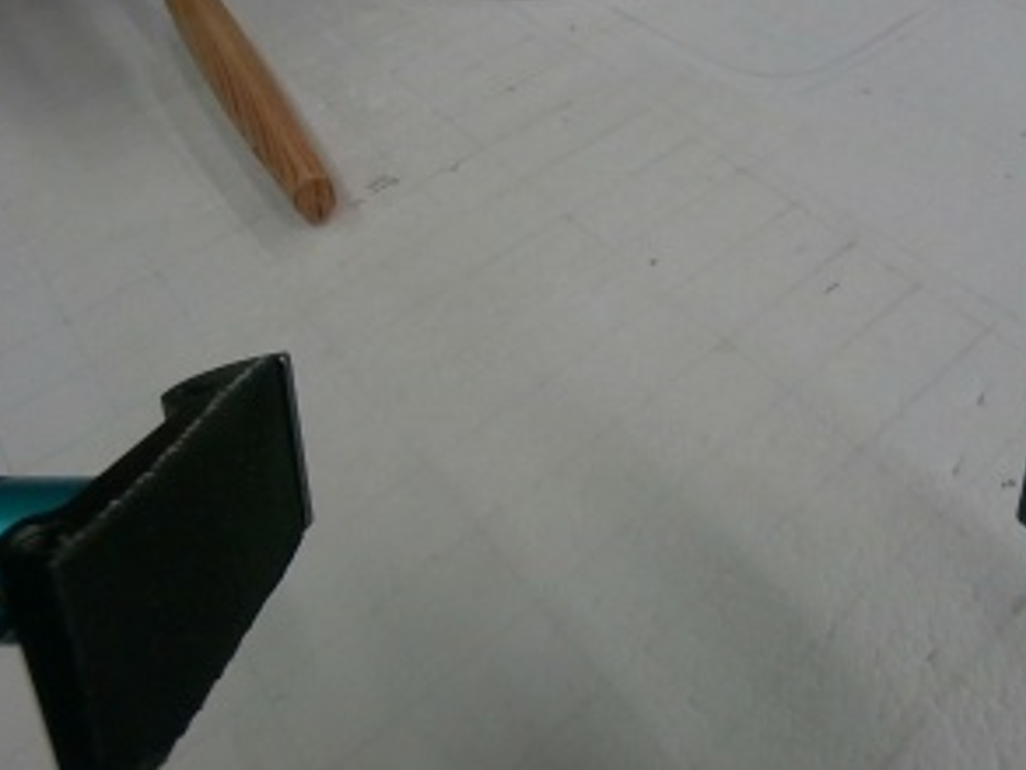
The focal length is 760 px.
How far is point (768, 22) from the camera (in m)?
0.261
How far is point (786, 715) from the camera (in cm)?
12.7
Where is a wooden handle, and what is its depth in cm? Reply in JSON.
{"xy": [243, 82], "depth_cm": 22.7}
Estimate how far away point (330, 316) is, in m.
0.189
